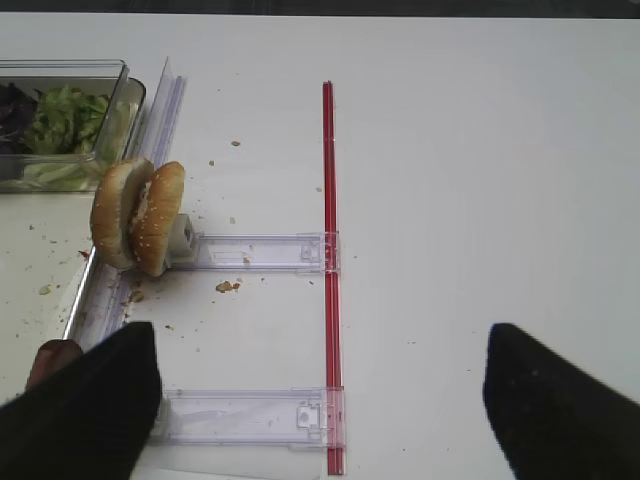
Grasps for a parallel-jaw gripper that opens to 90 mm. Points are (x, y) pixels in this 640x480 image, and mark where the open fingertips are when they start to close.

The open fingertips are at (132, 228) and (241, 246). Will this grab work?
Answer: No

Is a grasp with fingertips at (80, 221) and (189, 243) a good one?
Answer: Yes

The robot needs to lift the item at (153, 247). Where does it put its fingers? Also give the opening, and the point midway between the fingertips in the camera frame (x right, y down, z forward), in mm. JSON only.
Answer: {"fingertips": [[81, 222], [203, 205]], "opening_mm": 84, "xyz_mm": [-128, -8, 351]}

